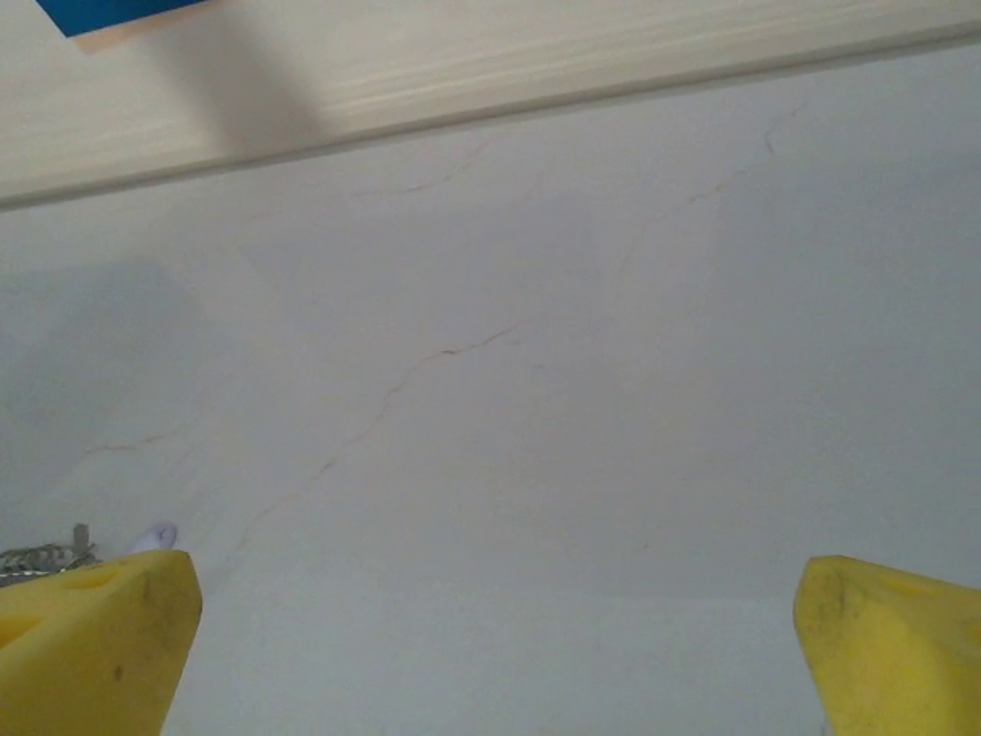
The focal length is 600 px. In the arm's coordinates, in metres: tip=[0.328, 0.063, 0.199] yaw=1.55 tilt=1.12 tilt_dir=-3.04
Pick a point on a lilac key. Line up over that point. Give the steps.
Lilac key: at (154, 537)
Where the gripper would land: (607, 721)
Offset right in the picture ≈ -0.252 m
Offset up in the picture ≈ 0.099 m
Picture right, in the arm's axes = (cos(yaw), sin(yaw)) = (cos(1.55), sin(1.55)) = (0.021, 1.000)
Picture up, in the arm's axes = (-sin(yaw), cos(yaw)) = (-1.000, 0.021)
Move = offset right × picture right + offset up × picture up = -0.252 × (0.021, 1.000) + 0.099 × (-1.000, 0.021) = (-0.104, -0.250) m
Goal = tip + move = (0.328, 0.063) + (-0.104, -0.250) = (0.224, -0.187) m
Length of the move = √((-0.104)² + (-0.250)²) = 0.271 m
Lined up already (within 0.02 m)? 0.271 ≥ 0.02, so no
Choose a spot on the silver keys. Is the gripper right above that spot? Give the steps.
Silver keys: at (39, 555)
Where the gripper would land: (607, 721)
Offset right in the picture ≈ -0.334 m
Offset up in the picture ≈ 0.094 m
Picture right, in the arm's axes = (cos(yaw), sin(yaw)) = (cos(1.55), sin(1.55)) = (0.021, 1.000)
Picture up, in the arm's axes = (-sin(yaw), cos(yaw)) = (-1.000, 0.021)
Move = offset right × picture right + offset up × picture up = -0.334 × (0.021, 1.000) + 0.094 × (-1.000, 0.021) = (-0.101, -0.332) m
Goal = tip + move = (0.328, 0.063) + (-0.101, -0.332) = (0.227, -0.269) m
Length of the move = √((-0.101)² + (-0.332)²) = 0.347 m
Lined up (within 0.02 m)? 0.347 ≥ 0.02, so no
